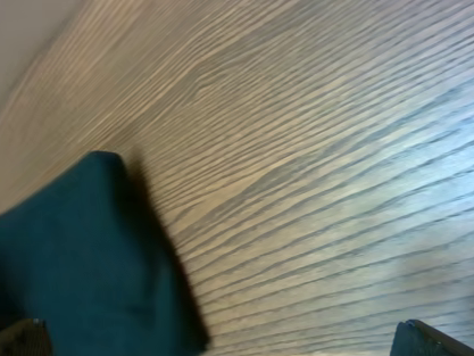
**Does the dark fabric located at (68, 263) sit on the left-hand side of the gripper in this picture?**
Yes

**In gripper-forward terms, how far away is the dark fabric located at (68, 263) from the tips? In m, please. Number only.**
0.202

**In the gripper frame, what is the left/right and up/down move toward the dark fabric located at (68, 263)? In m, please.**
left: 0.136, down: 0.113

